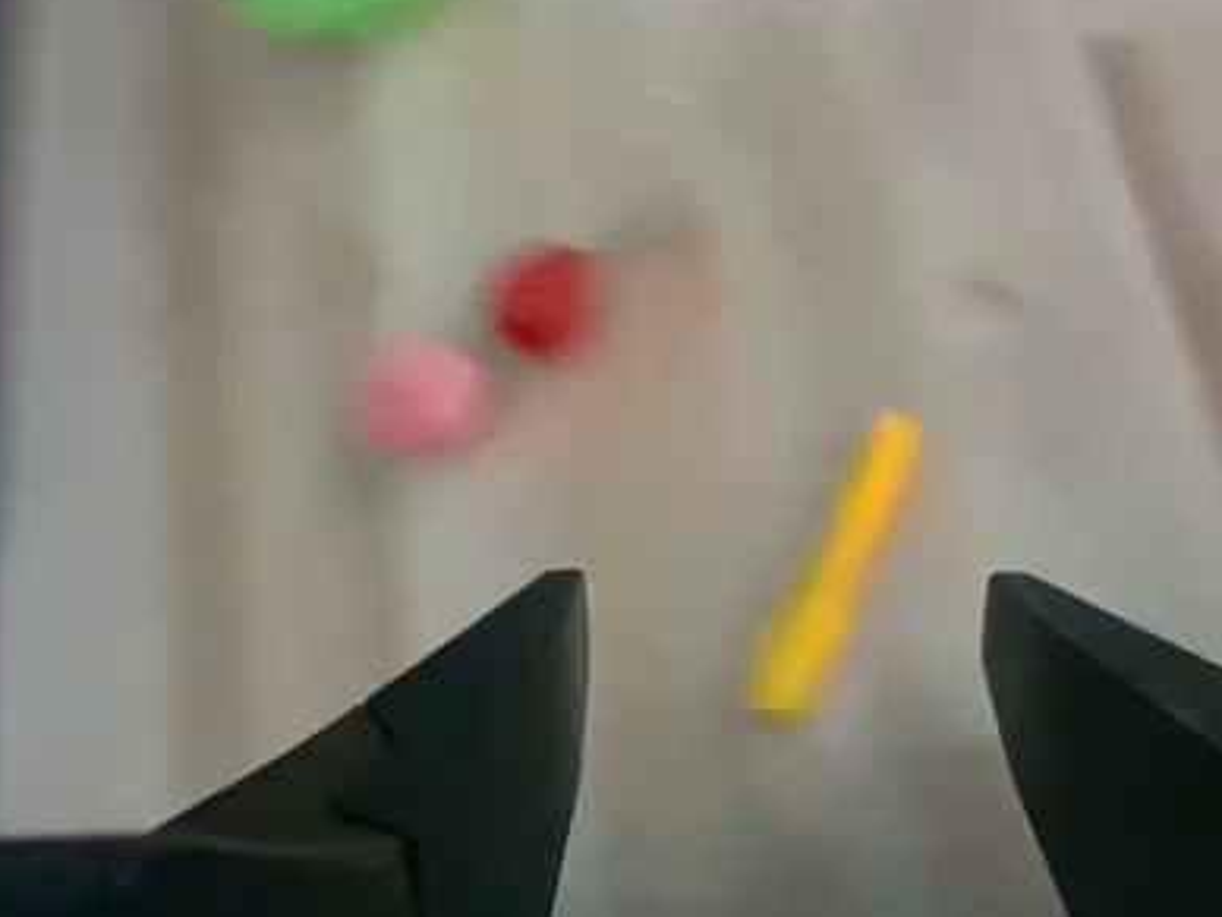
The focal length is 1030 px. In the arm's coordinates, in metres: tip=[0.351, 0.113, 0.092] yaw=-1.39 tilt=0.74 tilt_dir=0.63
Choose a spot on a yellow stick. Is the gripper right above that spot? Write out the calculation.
Yellow stick: pixel (836, 562)
Spot straight below the gripper: (957, 674)
Offset right in the picture ≈ -0.021 m
Offset up in the picture ≈ 0.021 m
Picture right, in the arm's axes = (cos(yaw), sin(yaw)) = (cos(-1.39), sin(-1.39)) = (0.180, -0.984)
Picture up, in the arm's axes = (-sin(yaw), cos(yaw)) = (0.984, 0.180)
Move = offset right × picture right + offset up × picture up = -0.021 × (0.180, -0.984) + 0.021 × (0.984, 0.180) = (0.017, 0.024) m
Goal = tip + move = (0.351, 0.113) + (0.017, 0.024) = (0.368, 0.137) m
Distance to move = √(0.017² + 0.024²) = 0.029 m
Lined up (within 0.02 m)? 0.029 ≥ 0.02, so no
